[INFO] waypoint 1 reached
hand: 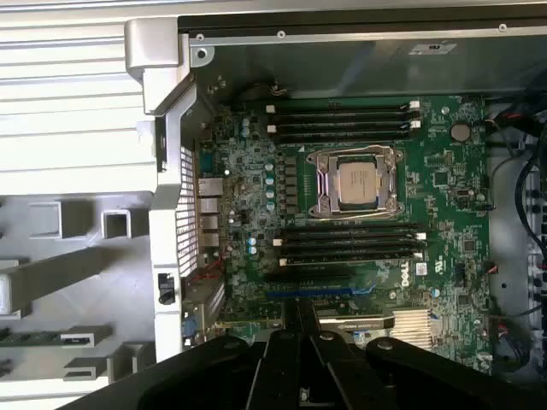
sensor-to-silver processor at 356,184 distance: 13.8 inches.
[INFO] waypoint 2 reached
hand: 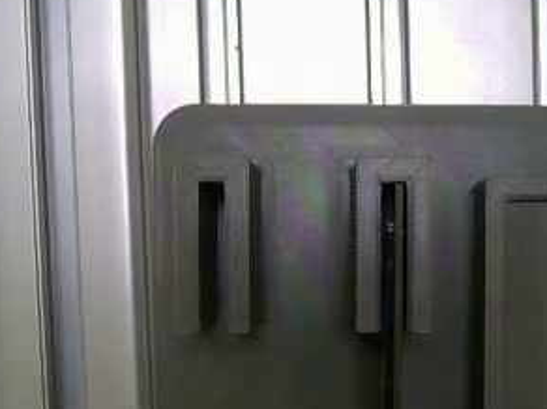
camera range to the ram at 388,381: 6.4 inches.
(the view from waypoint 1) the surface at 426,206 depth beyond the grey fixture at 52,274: 2.8 inches.
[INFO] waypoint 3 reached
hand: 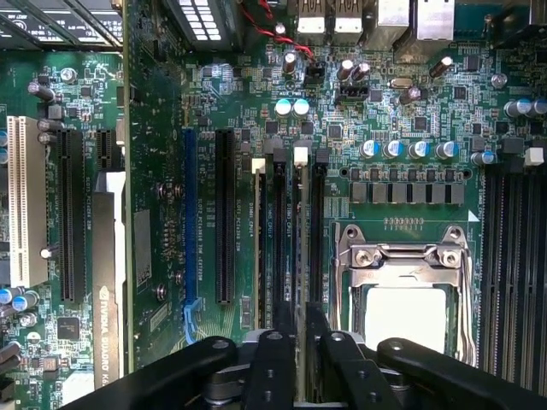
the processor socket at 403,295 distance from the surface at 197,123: 5.6 inches.
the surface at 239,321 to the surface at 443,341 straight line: 4.3 inches.
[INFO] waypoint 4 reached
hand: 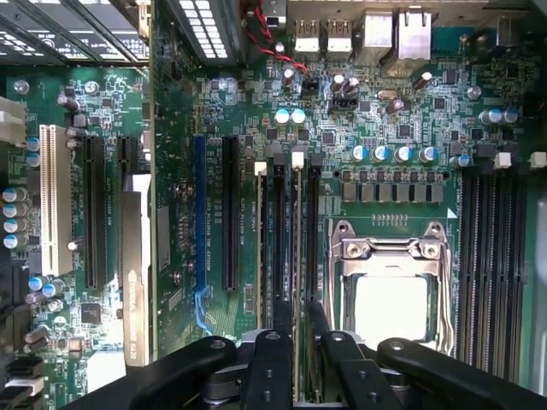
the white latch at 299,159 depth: 7.2 inches.
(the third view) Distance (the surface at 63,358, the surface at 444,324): 8.2 inches.
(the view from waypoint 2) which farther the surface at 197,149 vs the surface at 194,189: The surface at 197,149.
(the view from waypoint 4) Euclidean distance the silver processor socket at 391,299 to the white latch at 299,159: 3.9 inches.
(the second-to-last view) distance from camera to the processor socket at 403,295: 6.9 inches.
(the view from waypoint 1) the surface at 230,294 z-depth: 14.2 inches.
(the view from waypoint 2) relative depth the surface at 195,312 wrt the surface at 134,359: -1.2 inches.
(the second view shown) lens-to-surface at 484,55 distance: 6.9 inches.
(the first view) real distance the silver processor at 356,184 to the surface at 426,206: 3.2 inches.
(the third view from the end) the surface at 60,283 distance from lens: 7.1 inches.
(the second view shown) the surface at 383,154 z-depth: 6.6 inches.
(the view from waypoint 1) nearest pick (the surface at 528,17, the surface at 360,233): The surface at 528,17.
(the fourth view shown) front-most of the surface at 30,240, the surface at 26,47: The surface at 26,47.
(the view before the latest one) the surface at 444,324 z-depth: 7.0 inches.
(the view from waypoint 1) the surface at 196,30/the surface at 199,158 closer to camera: The surface at 196,30.
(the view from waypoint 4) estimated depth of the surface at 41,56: 7.3 inches.
